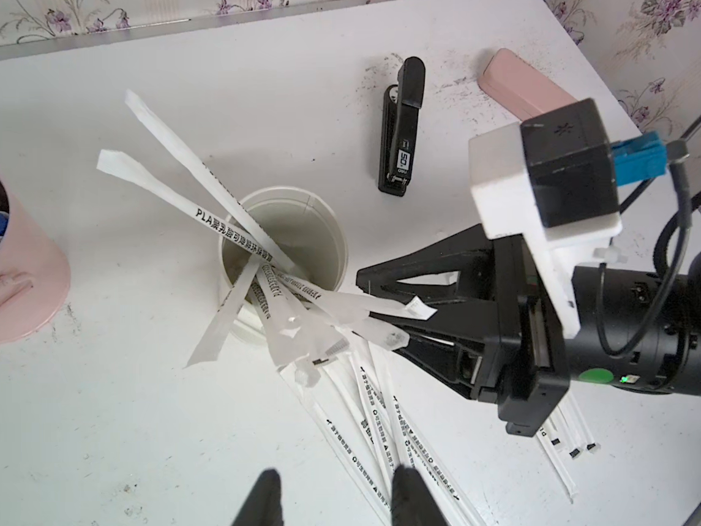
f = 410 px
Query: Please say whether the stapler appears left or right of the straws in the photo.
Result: Right
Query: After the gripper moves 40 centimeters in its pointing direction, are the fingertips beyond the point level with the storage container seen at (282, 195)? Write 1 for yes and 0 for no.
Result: 1
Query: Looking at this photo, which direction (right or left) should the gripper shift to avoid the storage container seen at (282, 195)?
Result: Right
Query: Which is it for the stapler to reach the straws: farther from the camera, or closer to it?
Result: Closer
